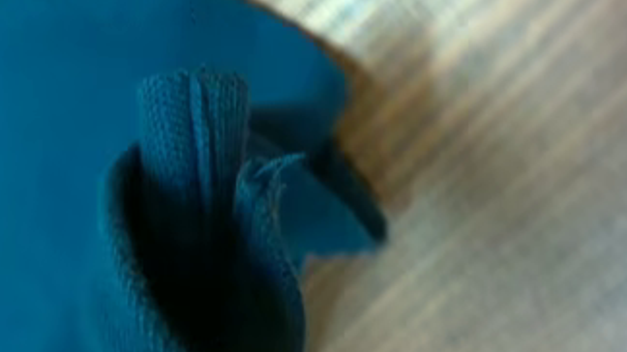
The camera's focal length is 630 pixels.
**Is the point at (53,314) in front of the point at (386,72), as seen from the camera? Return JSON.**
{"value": false}

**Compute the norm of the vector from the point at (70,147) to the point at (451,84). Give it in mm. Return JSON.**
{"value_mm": 132}

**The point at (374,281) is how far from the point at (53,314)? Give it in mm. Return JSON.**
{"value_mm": 130}

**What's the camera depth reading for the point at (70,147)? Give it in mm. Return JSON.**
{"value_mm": 216}

